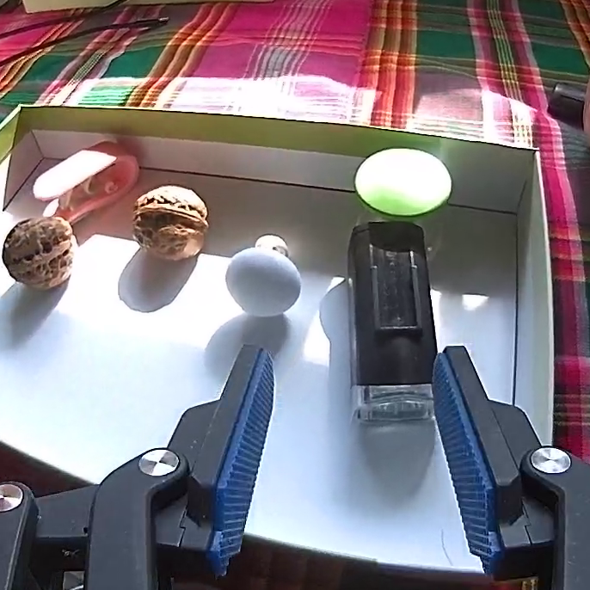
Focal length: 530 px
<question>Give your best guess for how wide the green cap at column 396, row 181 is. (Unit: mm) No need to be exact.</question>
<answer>Around 34mm, I'd say.</answer>
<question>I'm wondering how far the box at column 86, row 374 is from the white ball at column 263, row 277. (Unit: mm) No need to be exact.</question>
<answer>I'd say 75mm.</answer>
